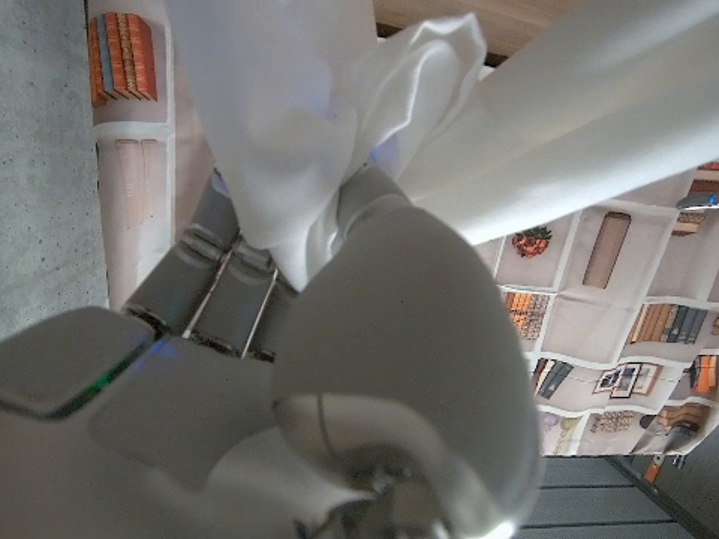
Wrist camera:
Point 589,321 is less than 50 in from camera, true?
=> Yes.
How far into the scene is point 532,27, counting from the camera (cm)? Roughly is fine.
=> 55 cm, roughly.
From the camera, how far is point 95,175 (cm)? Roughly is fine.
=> It's about 74 cm away.
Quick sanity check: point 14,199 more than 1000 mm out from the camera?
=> No.
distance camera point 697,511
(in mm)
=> It's 1796 mm away.
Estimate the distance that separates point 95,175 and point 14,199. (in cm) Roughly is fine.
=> roughly 27 cm
